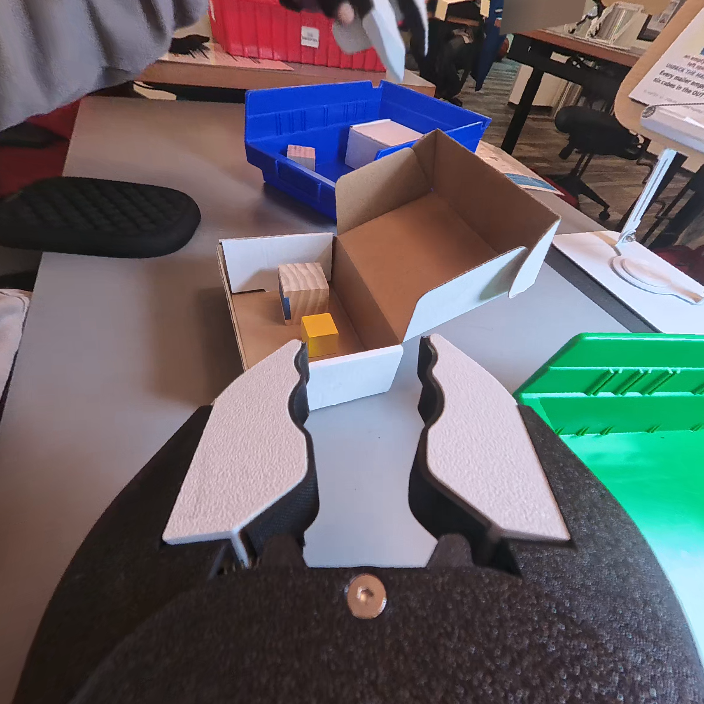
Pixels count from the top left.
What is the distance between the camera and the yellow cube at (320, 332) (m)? Approx. 0.271 meters
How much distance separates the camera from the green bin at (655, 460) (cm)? Approx. 25.0 centimeters
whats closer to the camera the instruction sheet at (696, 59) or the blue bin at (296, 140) The instruction sheet
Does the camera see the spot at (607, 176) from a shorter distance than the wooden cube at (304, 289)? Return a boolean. False
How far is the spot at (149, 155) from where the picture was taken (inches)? Approx. 20.1 inches
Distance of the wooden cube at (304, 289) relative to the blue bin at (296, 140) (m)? Approx. 0.346 meters
